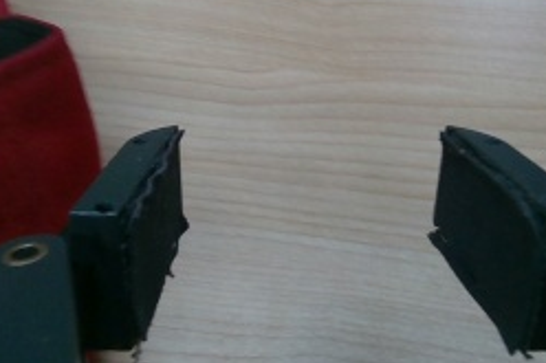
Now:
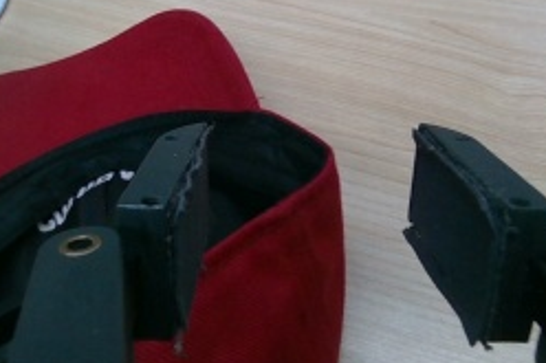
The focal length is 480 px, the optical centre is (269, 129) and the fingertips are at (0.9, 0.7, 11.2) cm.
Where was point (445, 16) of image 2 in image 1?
out of view
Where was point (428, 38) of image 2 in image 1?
out of view
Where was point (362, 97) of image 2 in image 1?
[169, 22]
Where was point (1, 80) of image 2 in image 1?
out of view
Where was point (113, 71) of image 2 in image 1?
out of view
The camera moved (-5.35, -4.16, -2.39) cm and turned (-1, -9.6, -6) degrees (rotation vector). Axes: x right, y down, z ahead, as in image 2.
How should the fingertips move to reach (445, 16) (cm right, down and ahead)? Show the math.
In image 1: out of view, so can't triangulate
Depth by eye ≈ 29.2 cm
Right of the camera = (x - centre x) · depth / focal length = (445 - 269) · 29.2 / 480 = 10.7 cm
Down from the camera = (y - centre y) · depth / focal length = (16 - 129) · 29.2 / 480 = -6.9 cm
From the fingertips = (right, down, depth) - fingertips = (10.7, -6.9, 29.2) - (0.9, 0.7, 11.2) = (9.8, -7.6, 18.0) cm
Would closing now pinch that exact spot? no
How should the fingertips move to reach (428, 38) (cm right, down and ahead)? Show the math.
In image 1: out of view, so can't triangulate
Depth by eye ≈ 28.2 cm
Right of the camera = (x - centre x) · depth / focal length = (428 - 269) · 28.2 / 480 = 9.3 cm
Down from the camera = (y - centre y) · depth / focal length = (38 - 129) · 28.2 / 480 = -5.3 cm
From the fingertips = (right, down, depth) - fingertips = (9.3, -5.3, 28.2) - (0.9, 0.7, 11.2) = (8.4, -6.0, 17.0) cm
Would closing now pinch that exact spot? no
